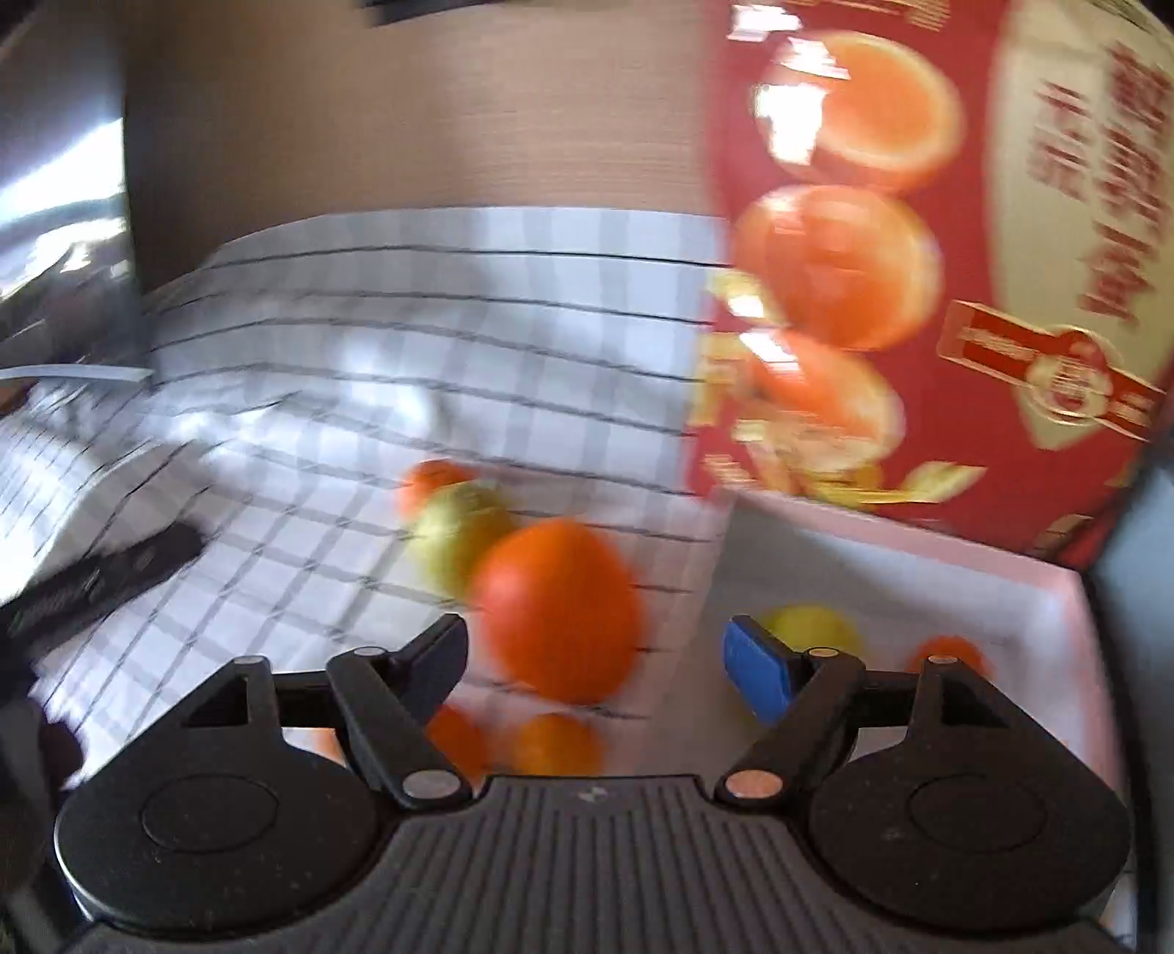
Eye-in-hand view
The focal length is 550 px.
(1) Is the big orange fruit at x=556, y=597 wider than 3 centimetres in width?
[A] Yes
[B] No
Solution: [A] Yes
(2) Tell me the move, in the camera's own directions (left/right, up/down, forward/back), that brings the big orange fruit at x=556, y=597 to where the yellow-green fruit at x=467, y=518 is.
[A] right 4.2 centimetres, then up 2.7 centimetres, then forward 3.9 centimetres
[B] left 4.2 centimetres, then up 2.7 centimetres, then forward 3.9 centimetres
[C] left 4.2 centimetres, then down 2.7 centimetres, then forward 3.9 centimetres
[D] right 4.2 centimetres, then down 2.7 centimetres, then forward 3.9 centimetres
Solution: [B] left 4.2 centimetres, then up 2.7 centimetres, then forward 3.9 centimetres
